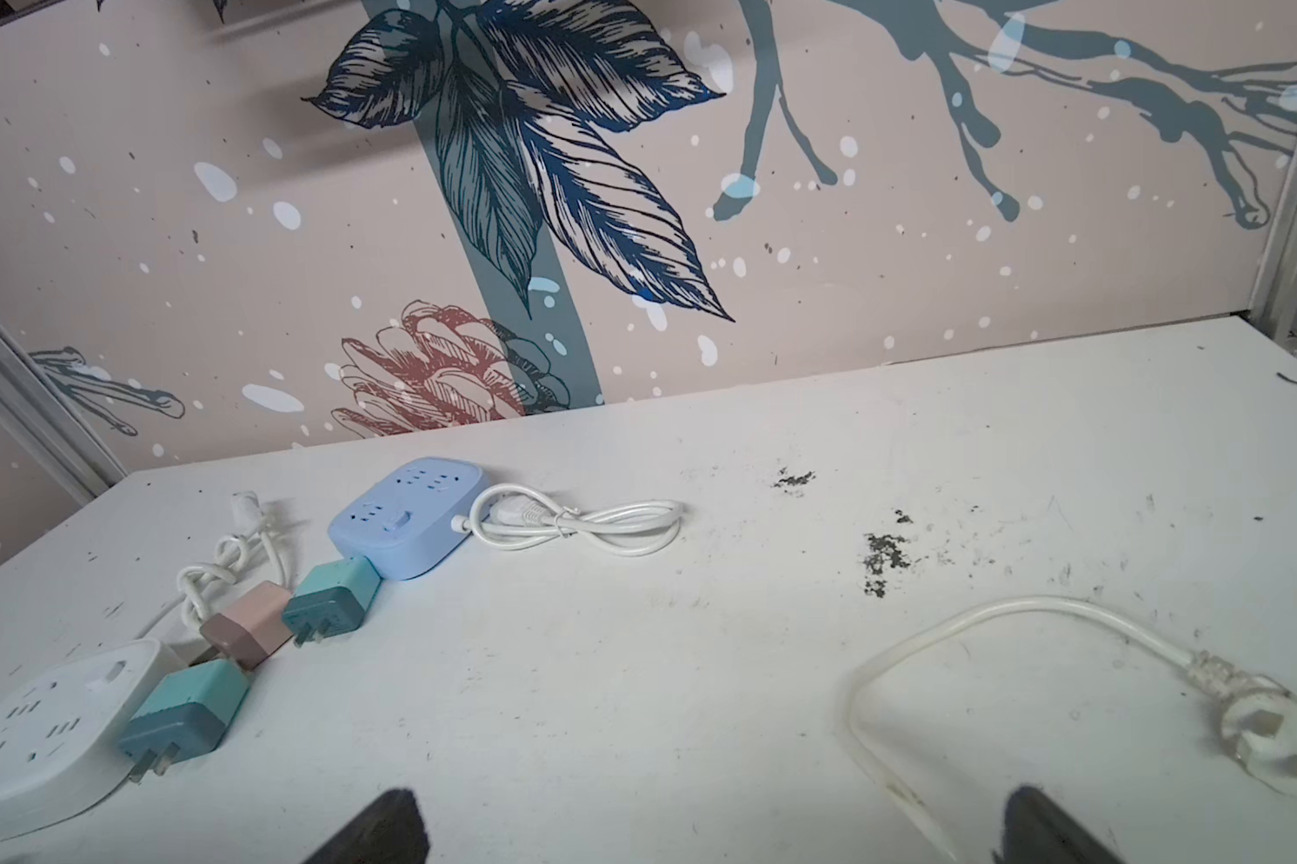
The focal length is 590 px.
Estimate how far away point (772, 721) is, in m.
0.270
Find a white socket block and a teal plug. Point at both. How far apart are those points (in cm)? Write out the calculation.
White socket block: at (38, 763), depth ≈ 30.5 cm
Teal plug: at (334, 596), depth ≈ 36.8 cm
Offset across the image ≈ 13.4 cm
Depth offset = 36.8 − 30.5 = 6.3 cm
Total distance = √(offset across the image² + depth offset²) = √(13.4² + 6.3²) = 14.8 cm
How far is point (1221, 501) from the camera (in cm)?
31.1
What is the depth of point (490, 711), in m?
0.308
